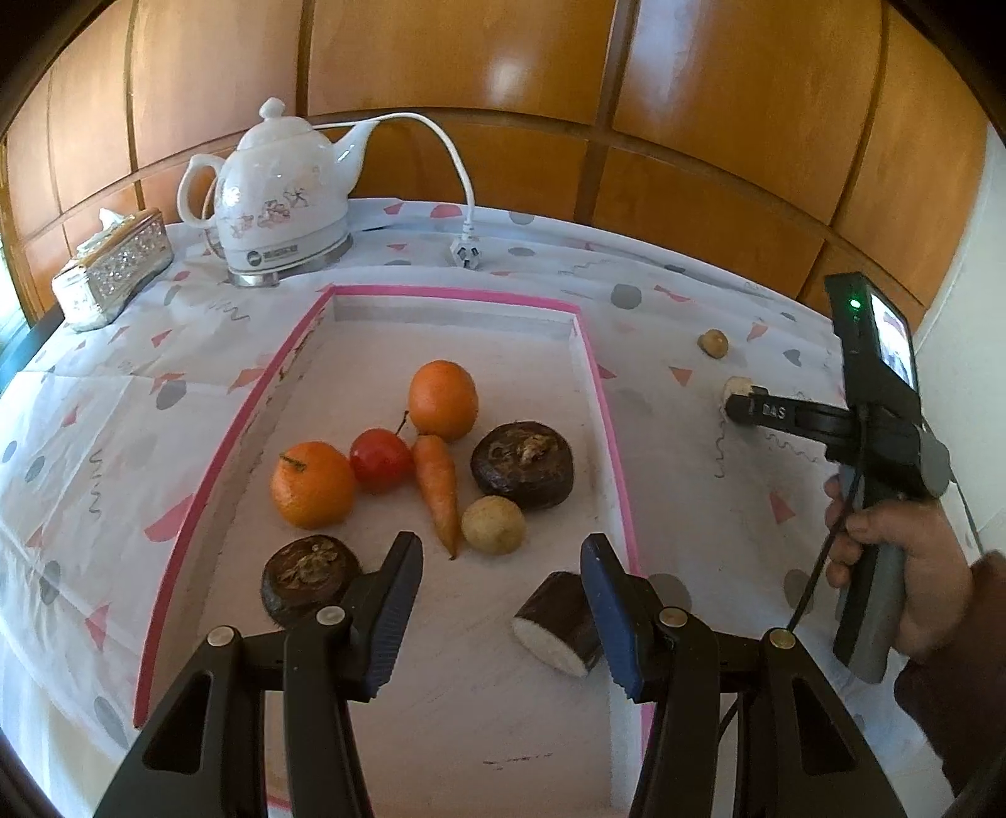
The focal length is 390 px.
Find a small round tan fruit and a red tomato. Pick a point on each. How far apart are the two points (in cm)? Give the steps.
Small round tan fruit: at (494, 526), depth ≈ 15.2 cm
Red tomato: at (378, 455), depth ≈ 16.5 cm
Gap in the image plane ≈ 5.8 cm
Depth gap = 16.5 - 15.2 = 1.3 cm
Distance = √(gap in the image plane² + depth gap²) = √(5.8² + 1.3²) = 5.9 cm
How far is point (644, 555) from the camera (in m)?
0.175
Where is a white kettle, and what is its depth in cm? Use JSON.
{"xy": [281, 206], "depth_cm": 26.6}
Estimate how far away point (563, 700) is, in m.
0.124
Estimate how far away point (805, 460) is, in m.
0.249
